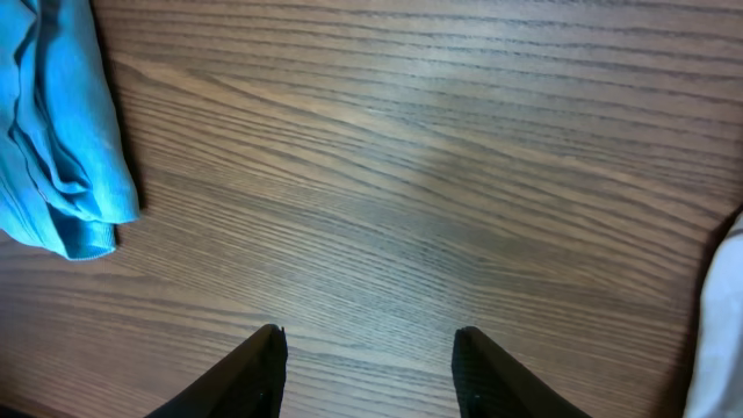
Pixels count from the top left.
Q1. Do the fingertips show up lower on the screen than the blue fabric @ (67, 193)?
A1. yes

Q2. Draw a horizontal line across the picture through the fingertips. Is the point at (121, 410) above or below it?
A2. below

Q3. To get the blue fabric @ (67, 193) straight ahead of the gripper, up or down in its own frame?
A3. down

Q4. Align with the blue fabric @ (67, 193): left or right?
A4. left

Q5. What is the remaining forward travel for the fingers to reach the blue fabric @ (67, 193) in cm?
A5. approx. 16.5 centimeters

